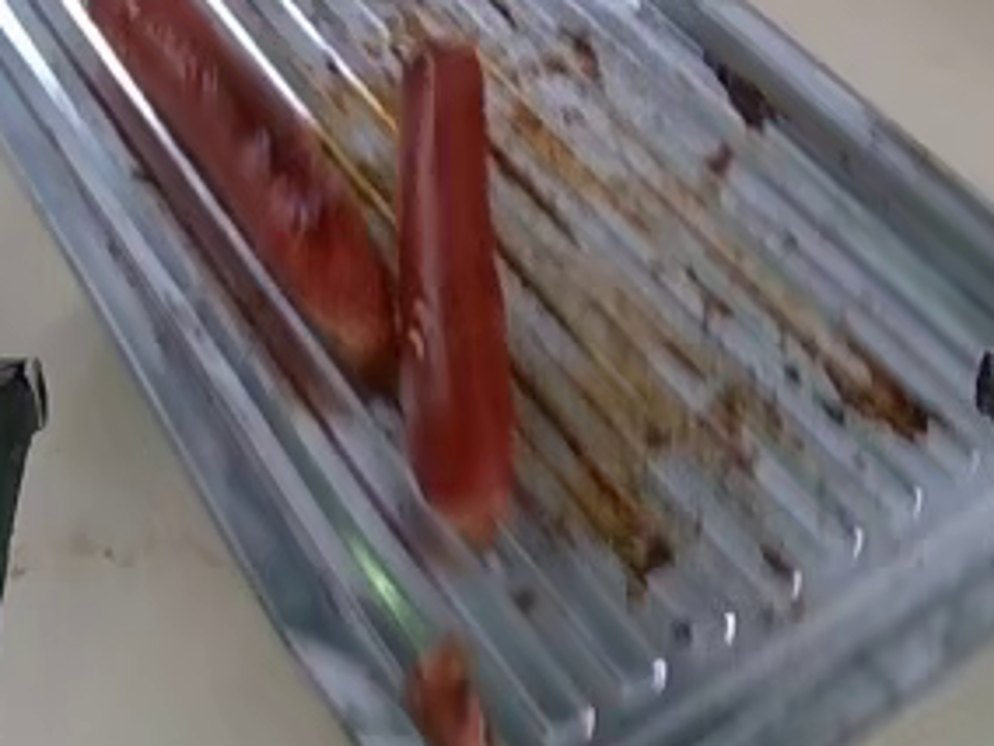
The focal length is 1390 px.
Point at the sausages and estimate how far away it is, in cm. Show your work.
Location: (421, 267)
Edge pixels: (401, 295), (502, 286)
Size in the image = √((502 - 401)² + (295 - 286)²) = 101 px
Actual size ≈ 1.7 cm
Depth = focal length × actual size / size in the image = 1390 × 1.7 / 101 = 23.4 cm
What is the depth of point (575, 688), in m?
0.20
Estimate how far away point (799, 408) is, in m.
0.24
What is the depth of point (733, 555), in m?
0.22
